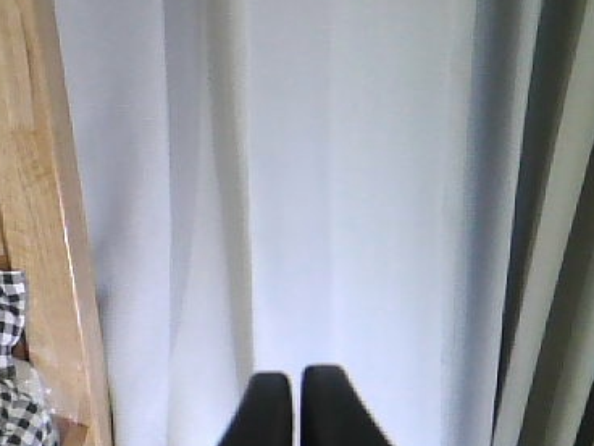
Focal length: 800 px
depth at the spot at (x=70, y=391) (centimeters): 83.6
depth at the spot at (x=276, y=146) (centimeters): 79.5
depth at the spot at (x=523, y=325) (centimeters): 103.5
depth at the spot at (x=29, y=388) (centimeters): 78.8
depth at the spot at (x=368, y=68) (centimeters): 79.8
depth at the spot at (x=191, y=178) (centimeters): 85.7
